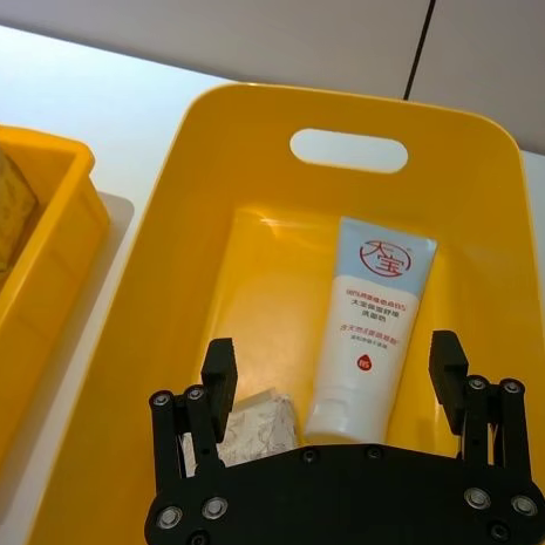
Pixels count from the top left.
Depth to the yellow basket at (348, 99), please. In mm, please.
about 267 mm
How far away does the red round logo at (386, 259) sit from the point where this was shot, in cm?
about 34.8 cm
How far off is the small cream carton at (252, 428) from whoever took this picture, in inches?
about 11.3 in
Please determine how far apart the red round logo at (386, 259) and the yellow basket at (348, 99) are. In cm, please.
about 12.6 cm
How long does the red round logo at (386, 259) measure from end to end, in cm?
about 3.9 cm
